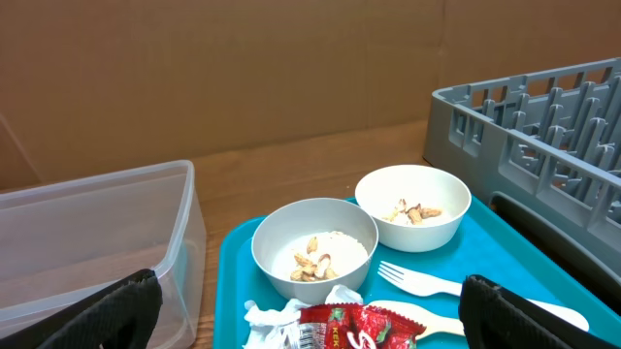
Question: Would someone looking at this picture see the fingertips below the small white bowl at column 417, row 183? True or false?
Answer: true

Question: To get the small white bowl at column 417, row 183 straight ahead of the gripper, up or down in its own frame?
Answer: down

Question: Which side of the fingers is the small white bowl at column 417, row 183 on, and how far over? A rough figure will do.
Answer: 14cm to the right

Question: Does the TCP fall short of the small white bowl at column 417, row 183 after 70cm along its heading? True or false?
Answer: false

